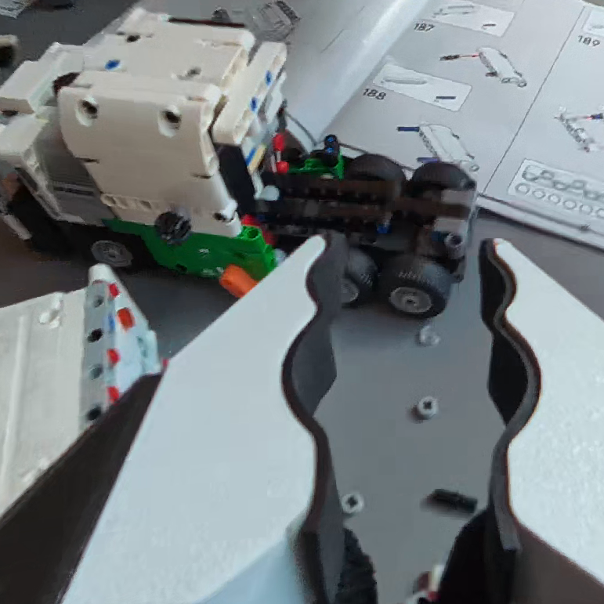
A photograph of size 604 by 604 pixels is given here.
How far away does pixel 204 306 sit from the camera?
30.3 cm

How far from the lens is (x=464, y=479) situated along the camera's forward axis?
228 millimetres

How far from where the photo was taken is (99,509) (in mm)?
79

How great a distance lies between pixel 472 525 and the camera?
0.702ft

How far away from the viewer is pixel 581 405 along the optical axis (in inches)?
3.22

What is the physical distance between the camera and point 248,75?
0.24 metres

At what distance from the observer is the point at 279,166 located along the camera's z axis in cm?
29.6

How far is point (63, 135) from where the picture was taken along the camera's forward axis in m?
0.25
